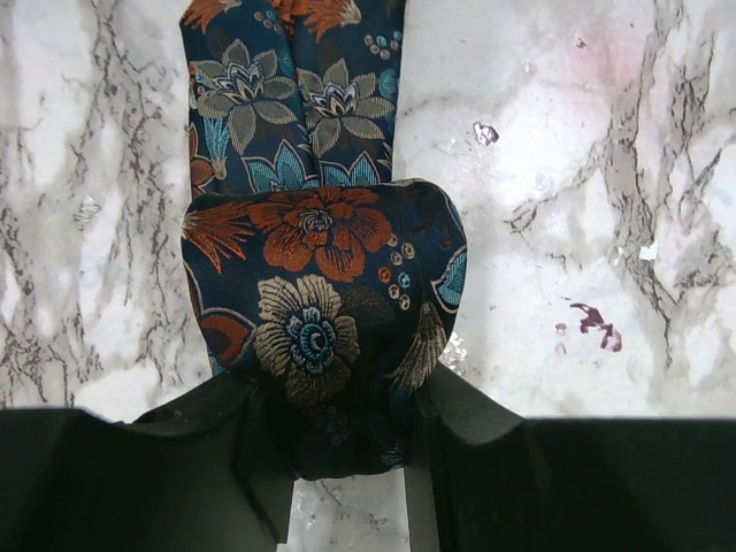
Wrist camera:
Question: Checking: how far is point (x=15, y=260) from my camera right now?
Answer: Approx. 5.9 in.

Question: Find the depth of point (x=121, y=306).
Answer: Approx. 6.0 in.

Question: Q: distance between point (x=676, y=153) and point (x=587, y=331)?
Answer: Approx. 3.0 in.

